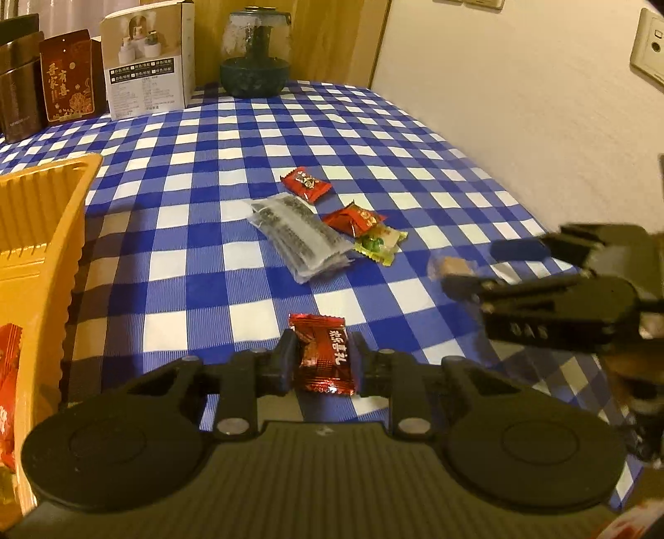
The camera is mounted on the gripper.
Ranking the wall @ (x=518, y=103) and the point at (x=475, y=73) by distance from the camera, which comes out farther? I think the point at (x=475, y=73).
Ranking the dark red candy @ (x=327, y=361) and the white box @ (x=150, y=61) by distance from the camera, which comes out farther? I think the white box.
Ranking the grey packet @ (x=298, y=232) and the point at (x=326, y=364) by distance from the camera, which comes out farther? I think the grey packet @ (x=298, y=232).
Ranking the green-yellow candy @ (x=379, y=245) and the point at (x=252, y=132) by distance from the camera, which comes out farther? I think the point at (x=252, y=132).
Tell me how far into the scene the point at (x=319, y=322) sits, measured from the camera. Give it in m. Depth: 0.159 metres.
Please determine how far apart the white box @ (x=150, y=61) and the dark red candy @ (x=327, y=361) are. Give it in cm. That's roughly 47.6 centimetres.
